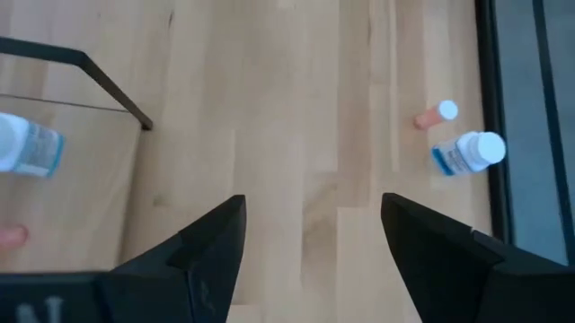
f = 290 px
How far in front of the end effector tip, along its axis, is the blue label located at (467, 152) in cm? Approx. 25.2 centimeters
Looking at this frame, should the TCP go left to align with the blue label located at (467, 152)? Reply YES or NO. NO
